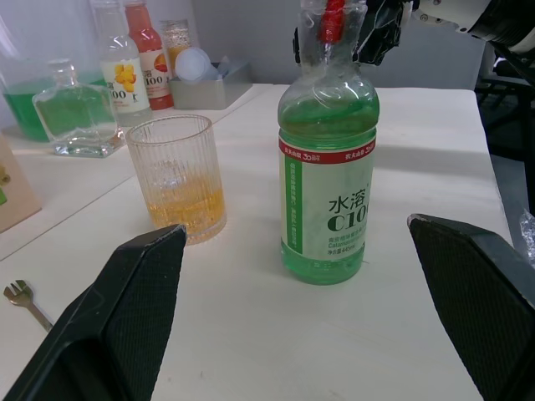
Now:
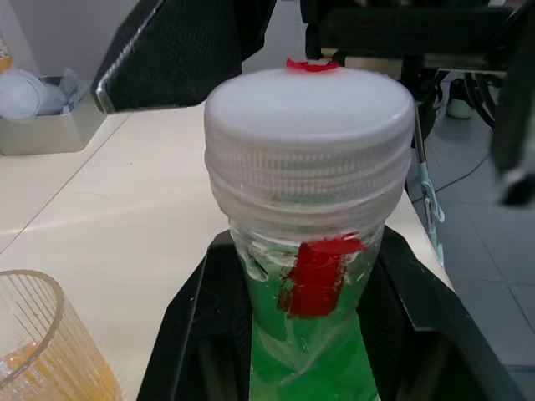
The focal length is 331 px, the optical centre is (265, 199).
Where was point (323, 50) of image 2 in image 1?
out of view
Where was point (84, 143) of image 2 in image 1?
[227, 105]
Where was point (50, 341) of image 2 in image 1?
[202, 133]
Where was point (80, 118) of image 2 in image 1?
[227, 86]
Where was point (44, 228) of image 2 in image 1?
hidden
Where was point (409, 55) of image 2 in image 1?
out of view
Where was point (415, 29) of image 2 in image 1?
out of view
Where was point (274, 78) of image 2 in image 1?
out of view
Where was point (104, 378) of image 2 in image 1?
[220, 194]
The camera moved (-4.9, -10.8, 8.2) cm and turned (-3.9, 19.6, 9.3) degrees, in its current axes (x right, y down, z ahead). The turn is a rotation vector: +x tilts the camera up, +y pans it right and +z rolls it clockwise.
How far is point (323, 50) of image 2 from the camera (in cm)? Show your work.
In image 1: out of view, so can't triangulate
Estimated depth ~ 11.4 cm
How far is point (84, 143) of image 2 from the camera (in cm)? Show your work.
In image 1: (227, 105)
Lens distortion: small
Without the rotation = (227, 105) rotated by (3.9, -19.6, -9.3) degrees = (81, 86)
Shift in y = 86 - 143 = -57 px
Pixels from centre = 86 - 199 = -113 px
Depth = (focal length * move down - pixels from centre * move ahead) / shift = (331 * (-10.8) - (-113) * 8.2) / (-57) = (-3574.8 - (-926.6)) / (-57) = -2648.2 / (-57) = 46.5 cm
